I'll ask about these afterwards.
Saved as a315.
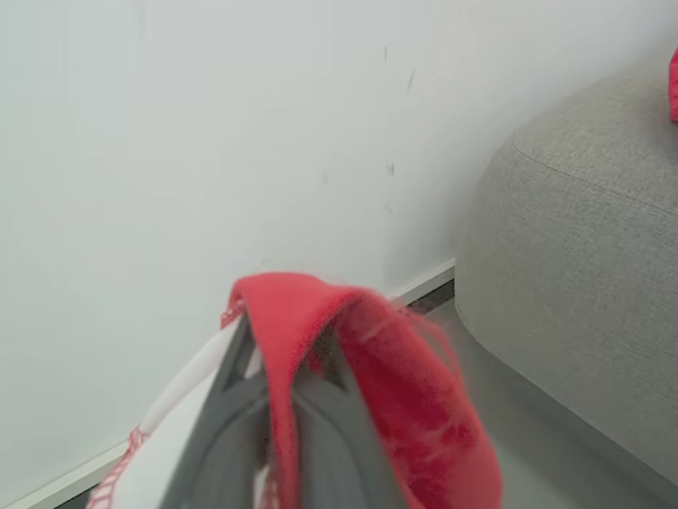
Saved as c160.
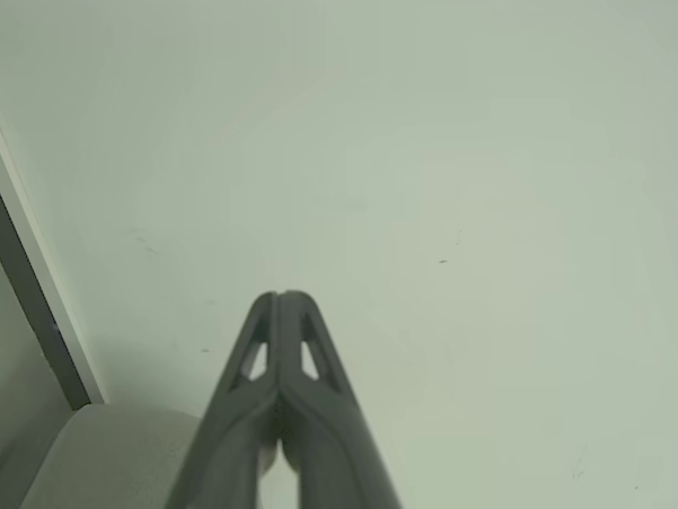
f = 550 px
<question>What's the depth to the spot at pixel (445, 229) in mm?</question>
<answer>700 mm</answer>
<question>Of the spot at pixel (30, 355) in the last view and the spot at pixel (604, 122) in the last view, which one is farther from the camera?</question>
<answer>The spot at pixel (30, 355) in the last view</answer>
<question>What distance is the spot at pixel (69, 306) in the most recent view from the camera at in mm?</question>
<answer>745 mm</answer>
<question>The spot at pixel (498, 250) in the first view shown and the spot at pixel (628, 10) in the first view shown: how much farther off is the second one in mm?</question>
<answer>268 mm</answer>
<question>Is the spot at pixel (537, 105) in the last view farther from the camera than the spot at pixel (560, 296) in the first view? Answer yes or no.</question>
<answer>Yes</answer>
